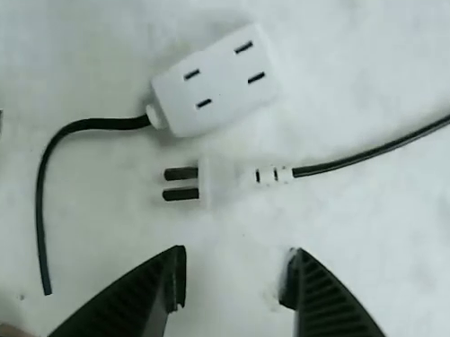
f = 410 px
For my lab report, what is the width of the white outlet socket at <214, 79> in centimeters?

3.2

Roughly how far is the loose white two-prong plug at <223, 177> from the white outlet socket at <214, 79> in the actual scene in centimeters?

4.3

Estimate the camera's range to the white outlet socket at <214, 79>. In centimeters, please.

16.7

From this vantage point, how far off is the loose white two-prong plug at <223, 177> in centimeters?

18.4

